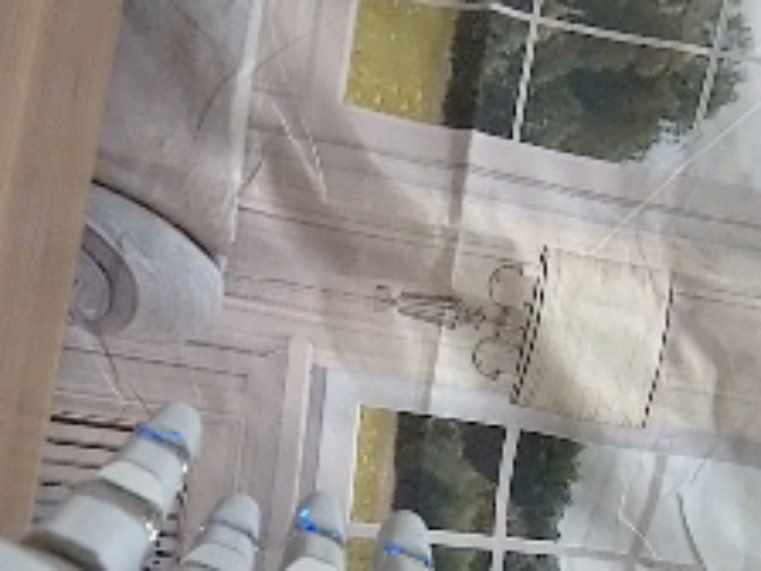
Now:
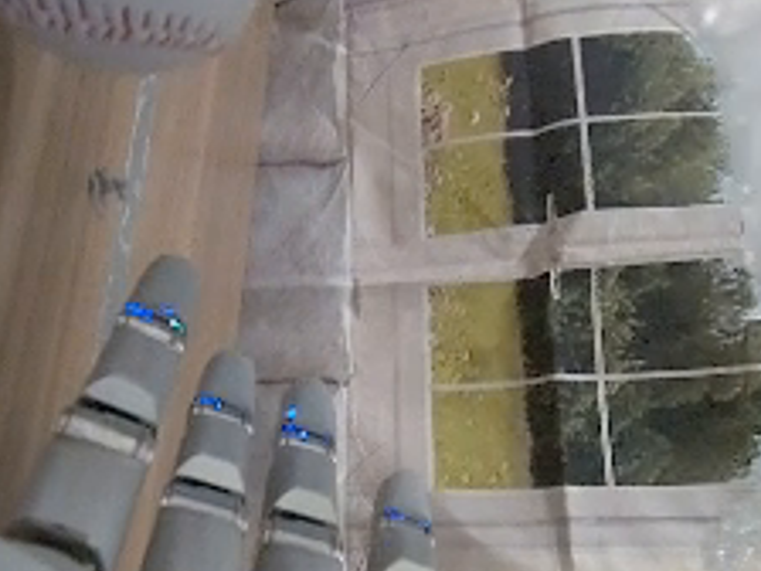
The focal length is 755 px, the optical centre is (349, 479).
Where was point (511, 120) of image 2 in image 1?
out of view
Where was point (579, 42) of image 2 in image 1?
out of view
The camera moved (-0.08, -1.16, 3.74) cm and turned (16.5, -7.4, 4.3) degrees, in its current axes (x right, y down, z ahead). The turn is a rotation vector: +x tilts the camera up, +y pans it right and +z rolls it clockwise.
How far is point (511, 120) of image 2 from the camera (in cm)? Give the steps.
In image 1: out of view, so can't triangulate
Estimated depth ≈ 54.6 cm
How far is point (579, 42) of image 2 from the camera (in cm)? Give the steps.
In image 1: out of view, so can't triangulate
Estimated depth ≈ 54.9 cm
